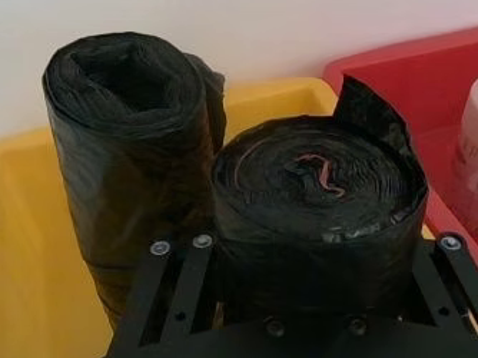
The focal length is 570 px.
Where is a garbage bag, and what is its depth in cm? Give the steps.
Pixel: (319, 196)
Edge pixels: (214, 200), (427, 193)
Apparent span = √((427 - 214)² + (200 - 193)²) = 213 px
Physical span ≈ 4.9 cm
Distance from the camera = focal length × physical span / apparent span = 570 × 4.9 / 213 = 13.1 cm
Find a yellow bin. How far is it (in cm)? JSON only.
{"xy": [36, 328], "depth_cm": 25.4}
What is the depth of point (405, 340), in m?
0.12
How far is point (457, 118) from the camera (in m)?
0.39
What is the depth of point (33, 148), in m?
0.28
